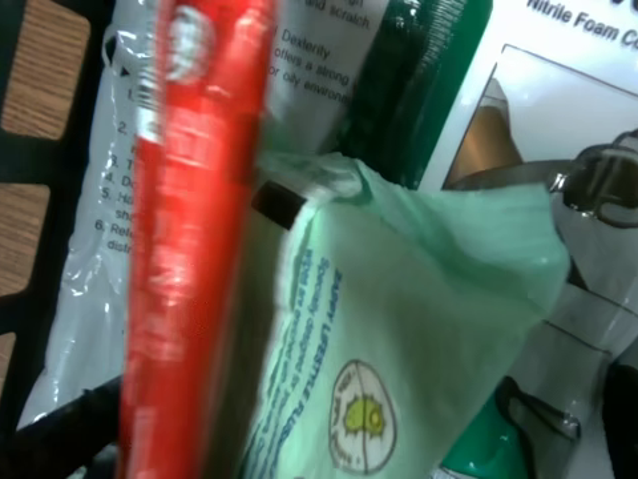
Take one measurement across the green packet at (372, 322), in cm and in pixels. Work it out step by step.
Physical size ≈ 4.1 cm
Opposite edges: (275, 315), (525, 334)
Size in the image = √((525 - 275)² + (334 - 315)²) = 251 px
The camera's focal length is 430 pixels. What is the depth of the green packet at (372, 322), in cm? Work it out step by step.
Distance from the camera = focal length · physical size / size in the image = 430 · 4.1 / 251 = 7.0 cm
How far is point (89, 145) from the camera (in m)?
0.10
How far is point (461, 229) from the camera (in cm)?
8.2
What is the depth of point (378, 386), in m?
0.07
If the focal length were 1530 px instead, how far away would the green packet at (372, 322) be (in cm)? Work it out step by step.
Distance from the camera = focal length · physical size / size in the image = 1530 · 4.1 / 251 = 25.0 cm
